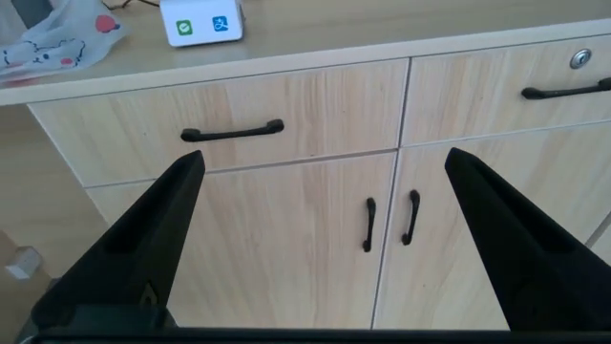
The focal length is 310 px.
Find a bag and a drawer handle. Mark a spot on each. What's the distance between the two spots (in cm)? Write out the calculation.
Bag: pixel (71, 39), depth ≈ 37.9 cm
Drawer handle: pixel (192, 135), depth ≈ 39.5 cm
Difference in the image plane ≈ 18.2 cm
Depth difference = 39.5 − 37.9 = 1.6 cm
Total distance = √(difference in the image plane² + depth difference²) = √(18.2² + 1.6²) = 18.3 cm
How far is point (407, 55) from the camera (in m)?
0.379
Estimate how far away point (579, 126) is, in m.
0.512
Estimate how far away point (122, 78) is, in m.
0.348
